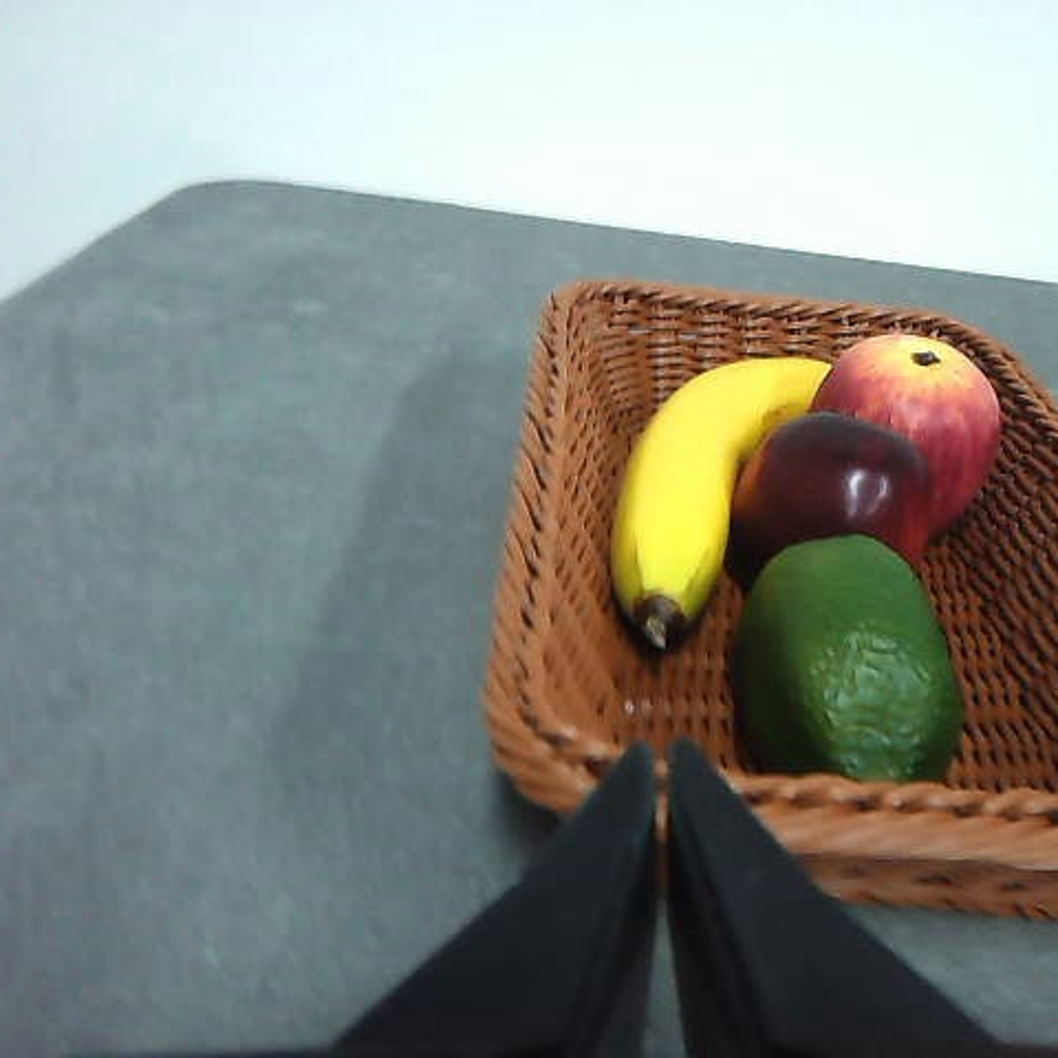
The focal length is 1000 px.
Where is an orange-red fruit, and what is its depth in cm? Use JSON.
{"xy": [911, 400], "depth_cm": 34.4}
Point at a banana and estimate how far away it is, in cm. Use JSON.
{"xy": [691, 477], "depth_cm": 32.6}
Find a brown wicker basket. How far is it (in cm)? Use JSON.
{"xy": [583, 686], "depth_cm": 26.1}
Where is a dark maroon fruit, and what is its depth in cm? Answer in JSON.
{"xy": [832, 481], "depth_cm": 30.9}
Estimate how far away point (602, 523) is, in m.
0.326
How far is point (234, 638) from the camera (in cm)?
30.9
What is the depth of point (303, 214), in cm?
65.2
